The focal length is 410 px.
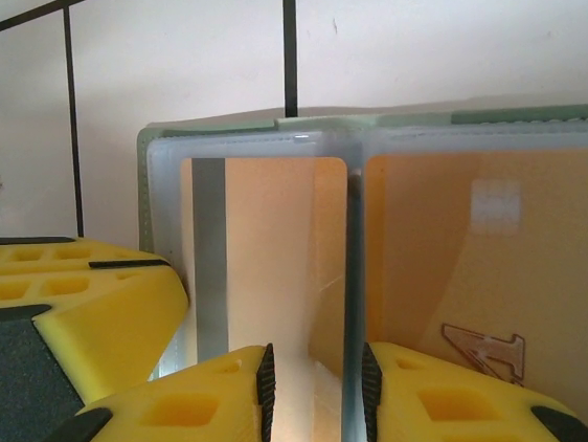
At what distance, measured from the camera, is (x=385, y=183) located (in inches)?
3.32

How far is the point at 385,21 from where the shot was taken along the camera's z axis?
0.308 feet

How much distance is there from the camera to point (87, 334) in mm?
93

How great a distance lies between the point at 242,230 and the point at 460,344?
59 mm

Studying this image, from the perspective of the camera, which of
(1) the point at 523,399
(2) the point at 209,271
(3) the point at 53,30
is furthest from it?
(3) the point at 53,30

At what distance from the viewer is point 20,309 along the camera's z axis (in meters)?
0.09

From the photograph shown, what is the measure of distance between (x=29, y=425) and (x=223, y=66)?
0.330 feet

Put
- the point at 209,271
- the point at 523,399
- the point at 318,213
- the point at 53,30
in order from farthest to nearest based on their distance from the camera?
the point at 53,30 → the point at 209,271 → the point at 318,213 → the point at 523,399

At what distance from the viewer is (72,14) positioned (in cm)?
15.5

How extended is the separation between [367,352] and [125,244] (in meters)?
0.10

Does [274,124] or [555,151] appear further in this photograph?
[274,124]

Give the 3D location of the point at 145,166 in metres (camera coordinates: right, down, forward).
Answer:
(-0.050, -0.019, 0.141)

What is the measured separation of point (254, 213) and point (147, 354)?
0.151ft

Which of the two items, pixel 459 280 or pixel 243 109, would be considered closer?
pixel 459 280

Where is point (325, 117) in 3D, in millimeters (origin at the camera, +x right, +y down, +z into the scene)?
(8, -26, 104)

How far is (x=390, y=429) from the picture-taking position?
2.74 inches

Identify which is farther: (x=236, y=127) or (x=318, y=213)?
(x=236, y=127)

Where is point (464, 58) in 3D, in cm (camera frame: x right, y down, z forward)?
(3.6, -3.5, 8.6)

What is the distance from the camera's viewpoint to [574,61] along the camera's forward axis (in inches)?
2.97

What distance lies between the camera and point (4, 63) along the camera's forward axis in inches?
7.21

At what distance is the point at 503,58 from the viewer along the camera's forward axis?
8.2 centimetres

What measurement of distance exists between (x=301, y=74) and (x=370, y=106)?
2.1 centimetres
